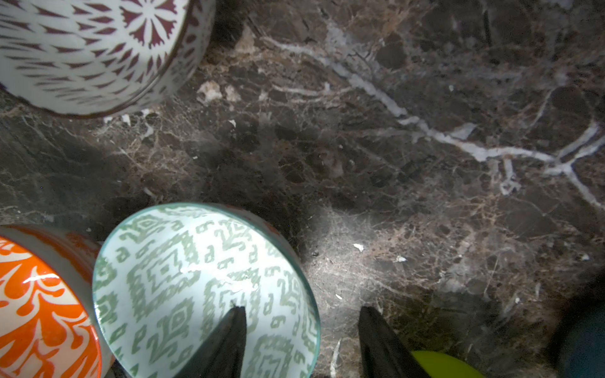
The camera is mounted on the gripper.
depth from camera for point (374, 232)
[metres] Return JSON. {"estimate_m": 0.144}
How far is point (419, 166) from point (355, 360)? [metres] Return JSON. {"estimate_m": 0.147}
Estimate, in the real 3D scene, the distance from point (481, 13) to point (313, 31). [metres] Return JSON. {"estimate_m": 0.088}
From this vantage point, how far off is point (313, 31)? [metres] Return JSON. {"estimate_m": 0.122}
